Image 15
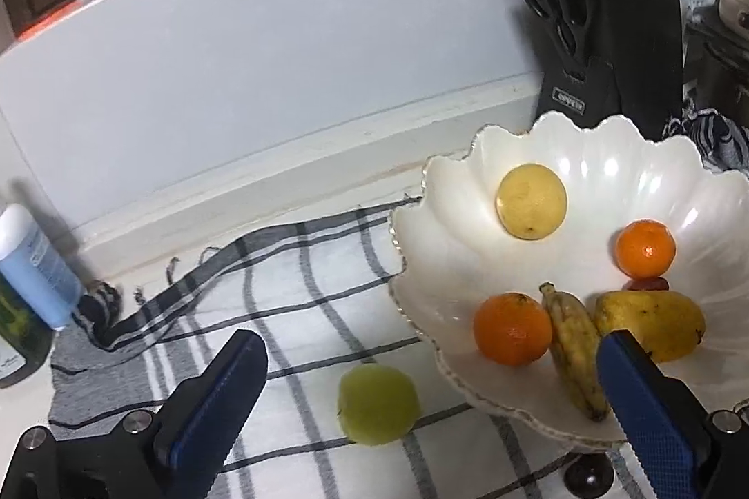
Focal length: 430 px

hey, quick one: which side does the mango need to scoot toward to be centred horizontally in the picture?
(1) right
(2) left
(2)
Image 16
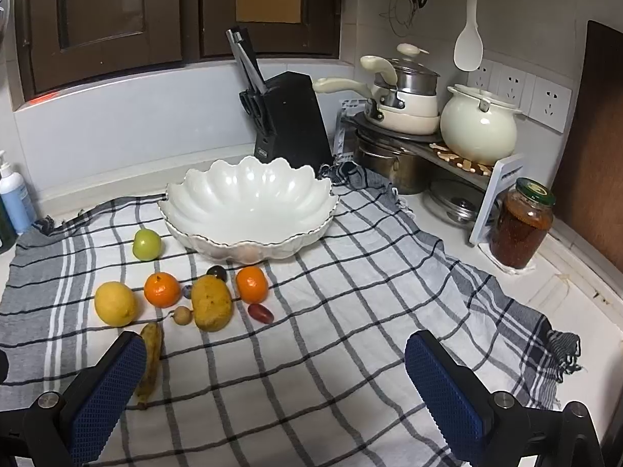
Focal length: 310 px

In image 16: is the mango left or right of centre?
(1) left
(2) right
(1)
